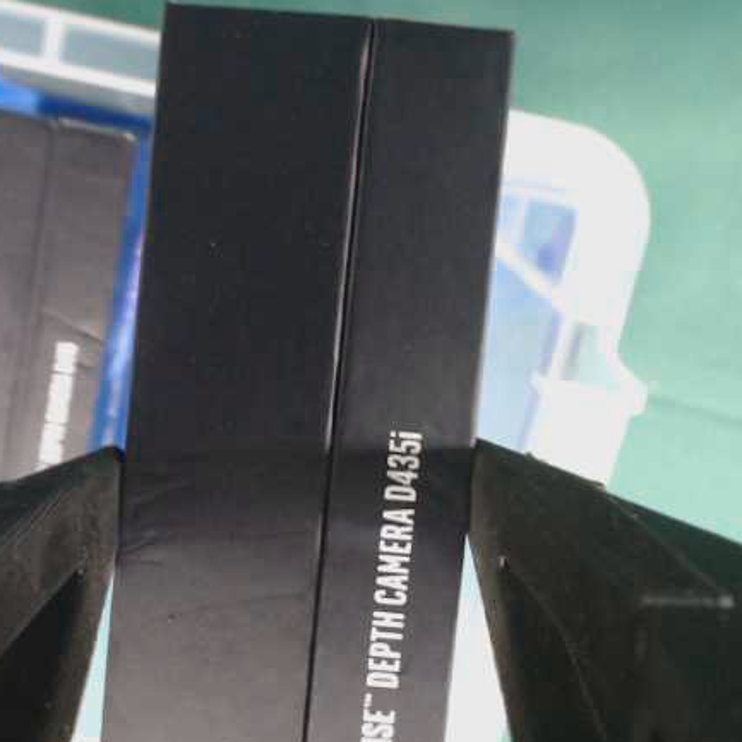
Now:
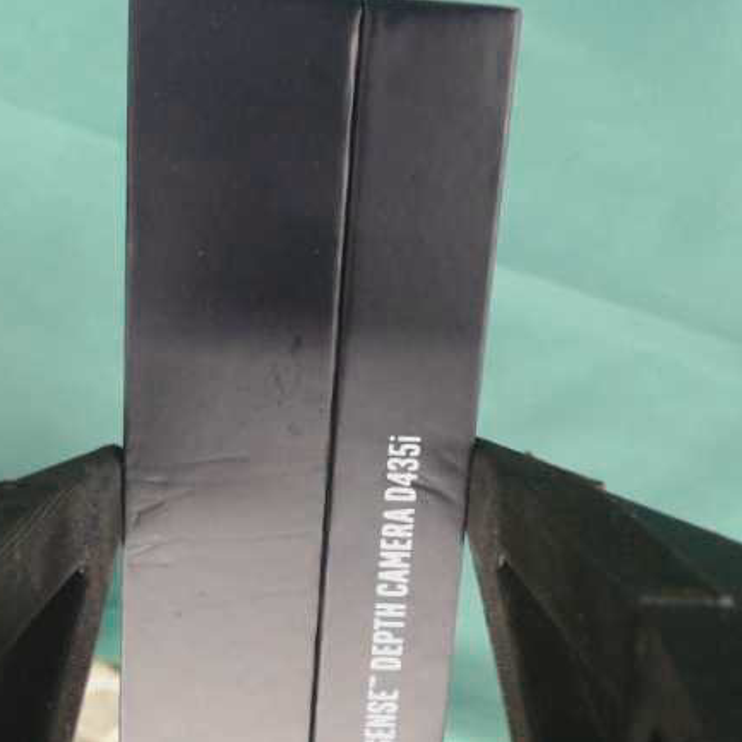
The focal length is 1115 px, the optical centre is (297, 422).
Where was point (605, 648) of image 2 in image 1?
on the gripper
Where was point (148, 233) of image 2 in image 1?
moved
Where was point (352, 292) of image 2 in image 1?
moved
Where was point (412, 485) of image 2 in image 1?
moved
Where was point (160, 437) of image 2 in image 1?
moved
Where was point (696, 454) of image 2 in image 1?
out of view
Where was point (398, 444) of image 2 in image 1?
moved
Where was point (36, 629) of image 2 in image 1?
on the gripper
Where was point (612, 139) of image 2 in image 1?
out of view
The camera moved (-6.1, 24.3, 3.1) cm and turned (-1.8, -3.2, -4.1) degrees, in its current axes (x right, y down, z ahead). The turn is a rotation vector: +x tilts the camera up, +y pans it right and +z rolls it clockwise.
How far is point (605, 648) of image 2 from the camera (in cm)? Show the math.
Same point in image 1: it moves with the camera, so can't triangulate
Estimated depth ≈ 9.8 cm
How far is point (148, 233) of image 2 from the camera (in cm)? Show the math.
Same point in image 1: it moved, so can't triangulate
Estimated depth ≈ 14.8 cm
